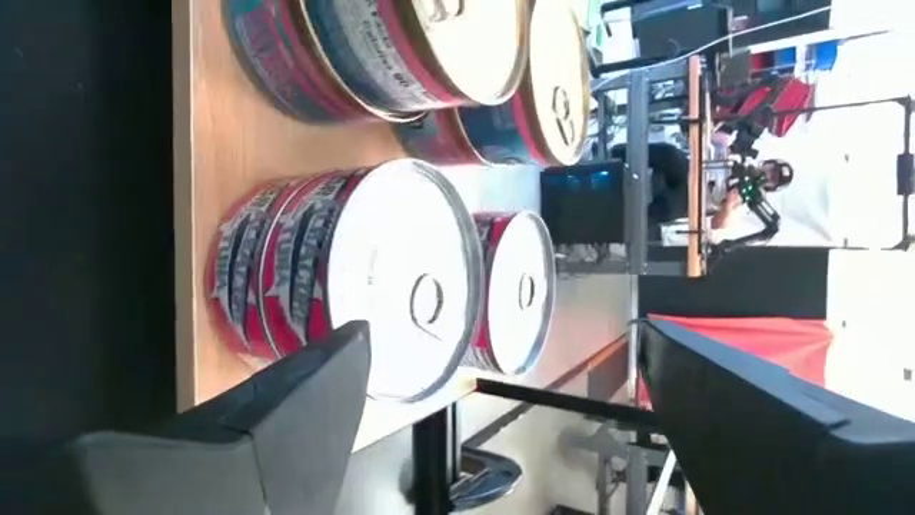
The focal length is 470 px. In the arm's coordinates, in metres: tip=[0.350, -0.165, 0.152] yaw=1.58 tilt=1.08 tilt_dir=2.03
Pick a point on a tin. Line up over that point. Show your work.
Tin: at (426, 55)
Spot straight below the gripper: (282, 319)
Error right in the image ≈ 0.017 m
Error up in the image ≈ 0.084 m
Image right, in the arm's axes = (cos(yaw), sin(yaw)) = (cos(1.58), sin(1.58)) = (-0.009, 1.000)
Image up, in the arm's axes = (-sin(yaw), cos(yaw)) = (-1.000, -0.009)
Move = error right * image right + error up * image up = 0.017 * (-0.009, 1.000) + 0.084 * (-1.000, -0.009) = (-0.084, 0.016) m
New position = tip + move = (0.350, -0.165) + (-0.084, 0.016) = (0.266, -0.149) m
Distance to move = sqrt((-0.084)^2 + 0.016^2) = 0.086 m
Lined up already (within 0.02 m)? 0.086 >= 0.02, so no
